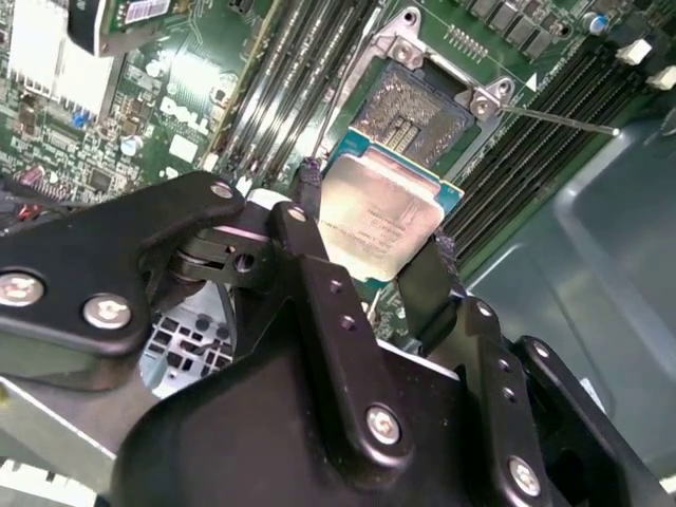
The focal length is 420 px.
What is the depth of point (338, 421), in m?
0.061
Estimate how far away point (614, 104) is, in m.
0.197
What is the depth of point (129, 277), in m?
0.068
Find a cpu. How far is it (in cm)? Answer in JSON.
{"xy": [386, 211], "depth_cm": 14.2}
